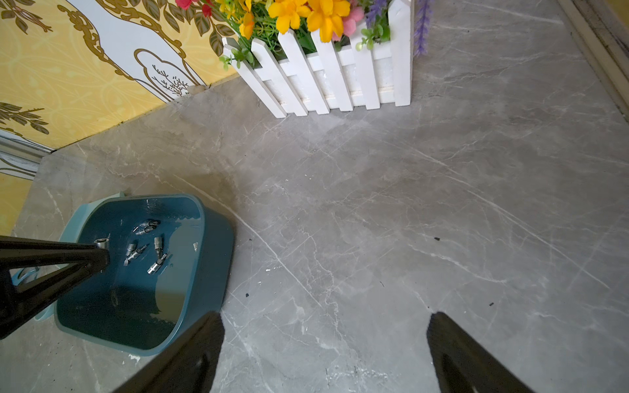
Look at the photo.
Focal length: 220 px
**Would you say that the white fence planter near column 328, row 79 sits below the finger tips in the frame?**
no

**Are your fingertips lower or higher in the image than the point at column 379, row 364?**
higher

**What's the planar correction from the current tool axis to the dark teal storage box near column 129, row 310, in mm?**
292 to the left / 204 down

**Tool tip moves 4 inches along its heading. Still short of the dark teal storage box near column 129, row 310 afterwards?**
yes

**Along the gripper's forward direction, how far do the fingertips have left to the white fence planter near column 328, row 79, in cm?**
24.4

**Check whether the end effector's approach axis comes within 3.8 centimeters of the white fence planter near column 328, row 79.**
no

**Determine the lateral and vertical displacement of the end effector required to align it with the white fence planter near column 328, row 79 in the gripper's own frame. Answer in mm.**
6 to the right / 87 up

